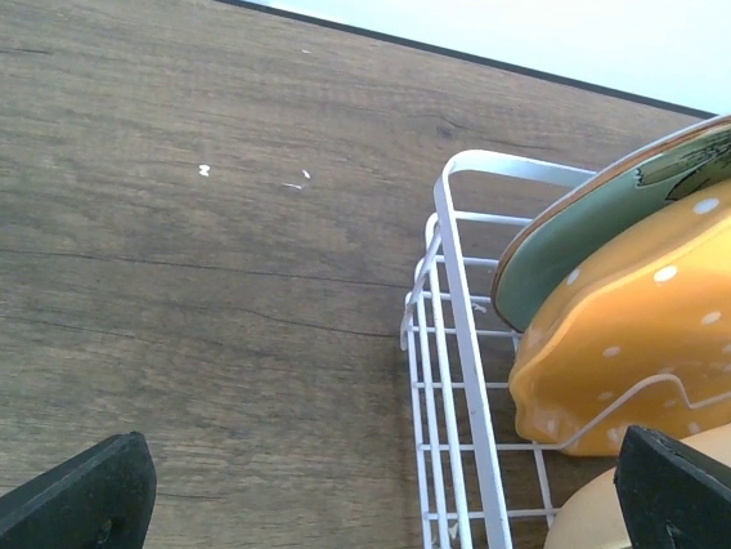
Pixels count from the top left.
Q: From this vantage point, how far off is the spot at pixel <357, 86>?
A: roughly 14.8 in
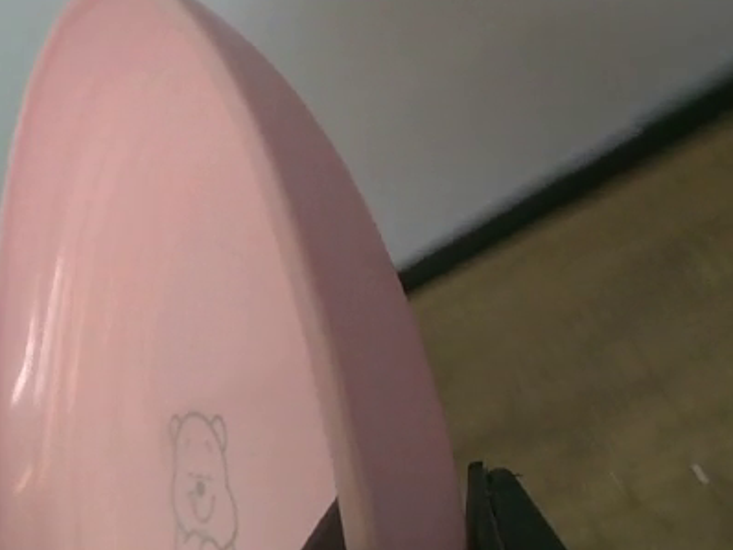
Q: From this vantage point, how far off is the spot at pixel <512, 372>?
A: roughly 16.5 in
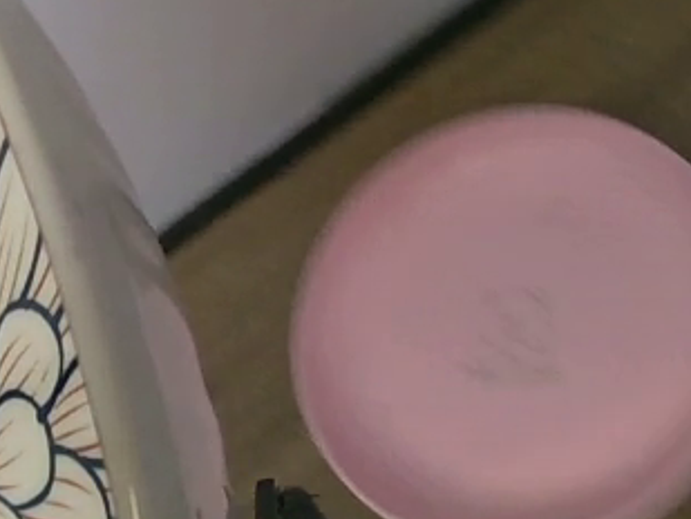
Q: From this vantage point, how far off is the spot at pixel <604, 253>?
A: roughly 15.9 in
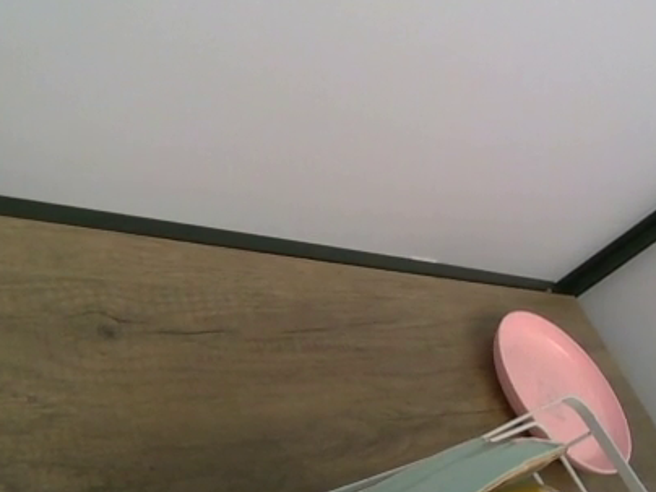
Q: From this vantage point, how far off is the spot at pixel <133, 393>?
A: roughly 15.8 in
